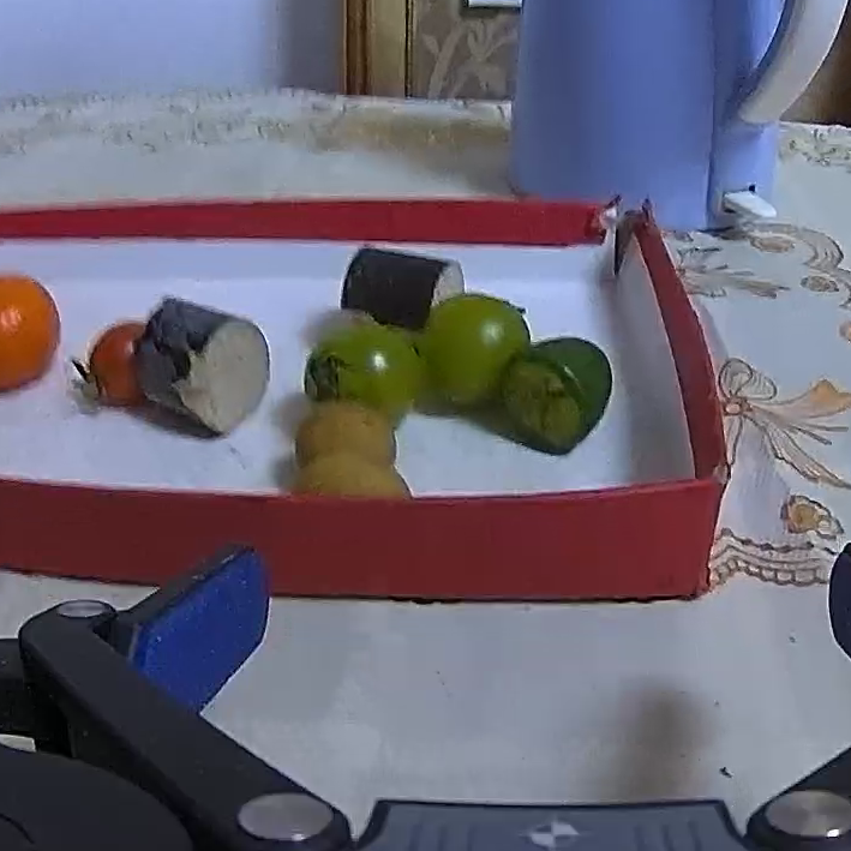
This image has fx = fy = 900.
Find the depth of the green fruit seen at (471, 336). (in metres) Roughly 0.272 meters from the viewpoint.
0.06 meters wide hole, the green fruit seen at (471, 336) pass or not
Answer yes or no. yes
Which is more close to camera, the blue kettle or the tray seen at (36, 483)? The closer one is the tray.
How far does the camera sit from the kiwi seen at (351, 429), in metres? Roughly 0.229 meters from the viewpoint.
